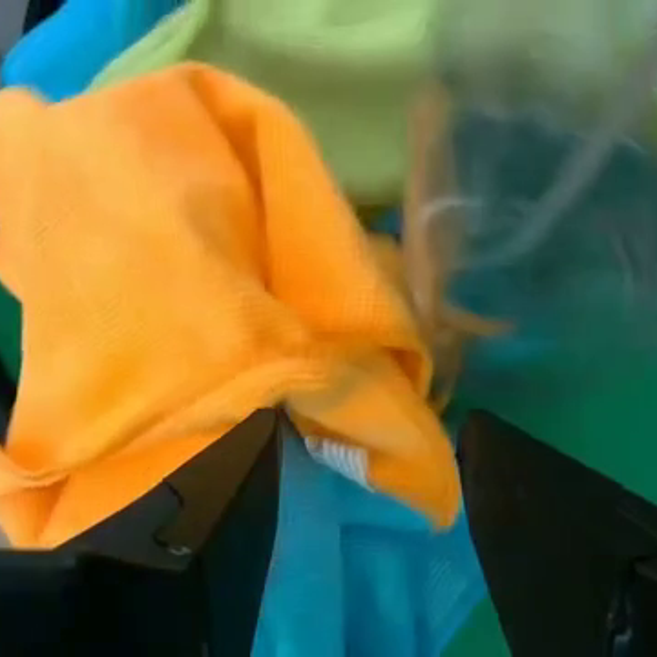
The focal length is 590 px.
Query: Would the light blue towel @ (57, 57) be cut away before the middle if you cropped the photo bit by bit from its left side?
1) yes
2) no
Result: 1)
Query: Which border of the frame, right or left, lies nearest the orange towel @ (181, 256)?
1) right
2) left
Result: 2)
